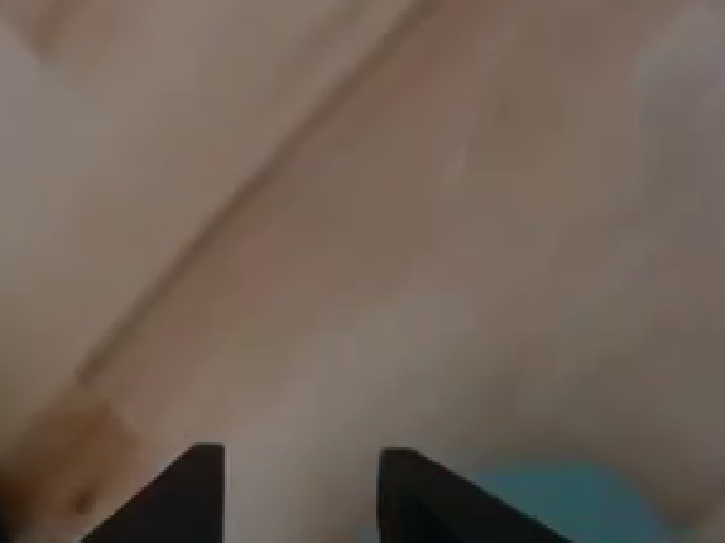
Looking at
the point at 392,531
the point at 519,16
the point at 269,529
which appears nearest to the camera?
the point at 392,531

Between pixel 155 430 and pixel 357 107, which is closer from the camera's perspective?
pixel 357 107

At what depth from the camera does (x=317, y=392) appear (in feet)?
0.722

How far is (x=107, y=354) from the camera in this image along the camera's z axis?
228 millimetres

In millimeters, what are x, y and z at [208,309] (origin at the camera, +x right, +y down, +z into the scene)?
(-43, 10, 221)

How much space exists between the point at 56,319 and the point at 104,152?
51mm

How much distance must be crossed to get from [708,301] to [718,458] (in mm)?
39

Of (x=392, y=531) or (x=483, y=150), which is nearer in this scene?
(x=392, y=531)

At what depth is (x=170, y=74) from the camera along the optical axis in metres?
0.212

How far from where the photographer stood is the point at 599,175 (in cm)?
20.1

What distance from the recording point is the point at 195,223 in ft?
0.714

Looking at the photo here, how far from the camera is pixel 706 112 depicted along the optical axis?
0.644 feet

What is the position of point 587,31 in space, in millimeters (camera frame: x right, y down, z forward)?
(49, -53, 197)

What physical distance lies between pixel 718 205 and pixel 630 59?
0.126 ft

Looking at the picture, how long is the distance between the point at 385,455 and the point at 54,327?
5.96 inches

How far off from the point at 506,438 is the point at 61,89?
0.491 feet

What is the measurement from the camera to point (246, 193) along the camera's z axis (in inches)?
8.45

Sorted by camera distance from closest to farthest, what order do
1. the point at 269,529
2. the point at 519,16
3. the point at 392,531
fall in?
the point at 392,531
the point at 519,16
the point at 269,529

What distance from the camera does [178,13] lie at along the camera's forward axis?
210 millimetres

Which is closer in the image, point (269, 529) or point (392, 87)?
point (392, 87)

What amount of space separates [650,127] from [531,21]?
36mm

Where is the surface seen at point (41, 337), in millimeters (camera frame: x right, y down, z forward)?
(-95, 19, 230)

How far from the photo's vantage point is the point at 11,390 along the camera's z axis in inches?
9.23
